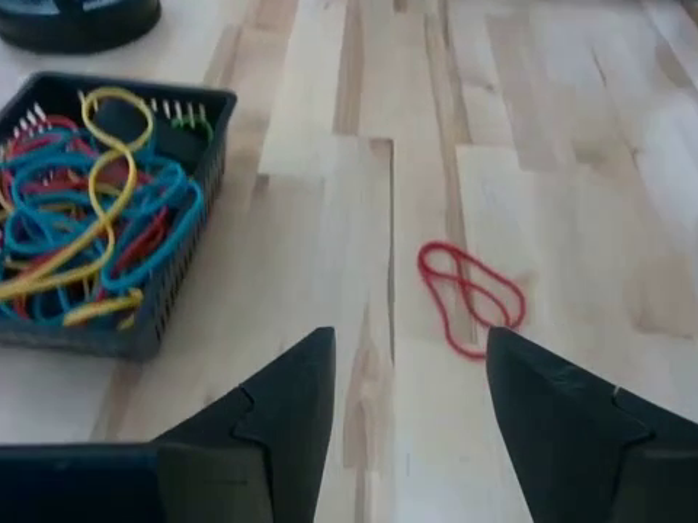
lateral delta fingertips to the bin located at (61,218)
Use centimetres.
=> Left 14.5 centimetres.
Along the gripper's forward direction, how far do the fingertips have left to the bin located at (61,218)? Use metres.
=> 0.101 metres.
